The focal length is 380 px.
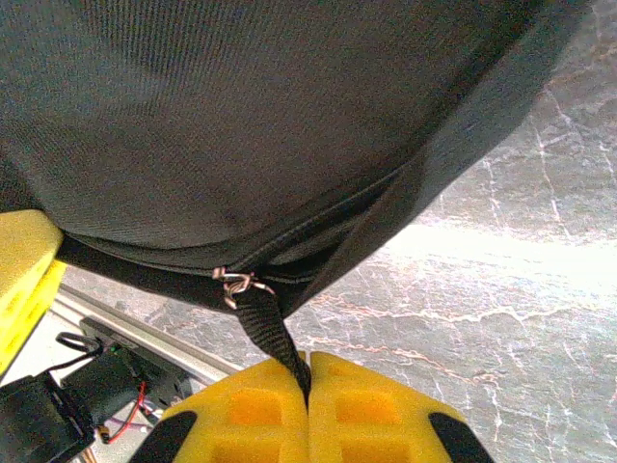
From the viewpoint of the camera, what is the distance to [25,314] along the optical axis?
138 millimetres

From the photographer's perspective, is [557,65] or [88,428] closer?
[557,65]

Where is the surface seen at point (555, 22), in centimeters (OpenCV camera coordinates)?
(7.1, -6.0, 11.0)

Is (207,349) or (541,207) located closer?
(541,207)

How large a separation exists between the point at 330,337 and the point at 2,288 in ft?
0.530

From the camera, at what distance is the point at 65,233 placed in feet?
0.468

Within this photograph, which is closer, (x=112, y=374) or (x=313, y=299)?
(x=313, y=299)

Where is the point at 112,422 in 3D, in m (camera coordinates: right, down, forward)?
(-0.235, 0.227, 0.438)

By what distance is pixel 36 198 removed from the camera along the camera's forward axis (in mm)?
135

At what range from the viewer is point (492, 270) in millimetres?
157

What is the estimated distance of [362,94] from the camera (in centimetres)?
11.3

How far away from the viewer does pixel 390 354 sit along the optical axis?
0.205 m

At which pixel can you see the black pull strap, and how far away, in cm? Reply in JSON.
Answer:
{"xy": [267, 328], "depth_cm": 9.1}

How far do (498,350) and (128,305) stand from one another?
0.350 metres

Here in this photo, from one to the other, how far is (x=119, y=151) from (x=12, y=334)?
7.9 centimetres

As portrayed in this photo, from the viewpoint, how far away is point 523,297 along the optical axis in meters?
0.153

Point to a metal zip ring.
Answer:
(234, 282)

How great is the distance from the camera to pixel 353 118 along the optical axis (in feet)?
0.377

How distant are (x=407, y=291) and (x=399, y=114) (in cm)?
9.8
